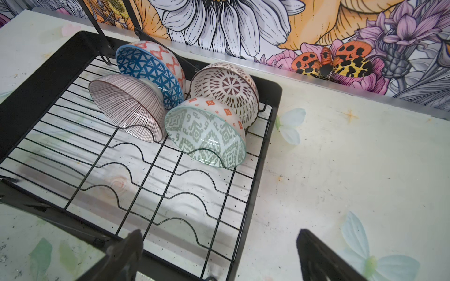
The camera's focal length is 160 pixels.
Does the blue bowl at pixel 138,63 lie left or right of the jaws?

Left

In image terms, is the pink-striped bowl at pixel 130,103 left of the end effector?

Yes

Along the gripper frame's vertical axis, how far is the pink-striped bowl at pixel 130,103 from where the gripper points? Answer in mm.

Up: 30mm

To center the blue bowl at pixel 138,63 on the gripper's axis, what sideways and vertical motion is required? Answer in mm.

Left: 126mm, then up: 88mm

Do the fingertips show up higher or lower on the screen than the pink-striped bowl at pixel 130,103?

Lower

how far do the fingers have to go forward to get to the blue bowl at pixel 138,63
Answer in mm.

217mm

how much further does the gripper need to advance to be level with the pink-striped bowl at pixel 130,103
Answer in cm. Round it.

22cm

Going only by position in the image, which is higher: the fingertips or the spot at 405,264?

The fingertips

